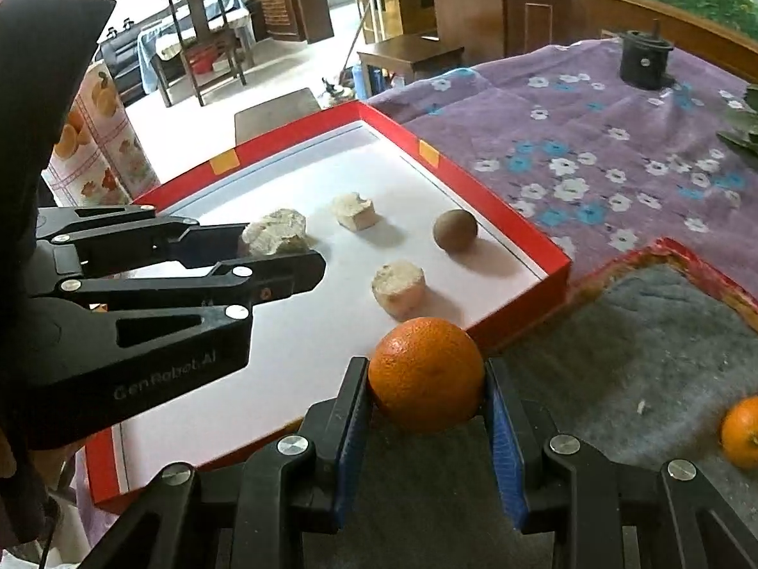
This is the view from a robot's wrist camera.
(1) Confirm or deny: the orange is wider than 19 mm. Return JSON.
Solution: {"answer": true}
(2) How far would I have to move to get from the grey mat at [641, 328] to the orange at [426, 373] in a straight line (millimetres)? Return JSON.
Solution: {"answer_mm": 138}
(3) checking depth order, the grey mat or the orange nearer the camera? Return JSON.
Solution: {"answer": "orange"}
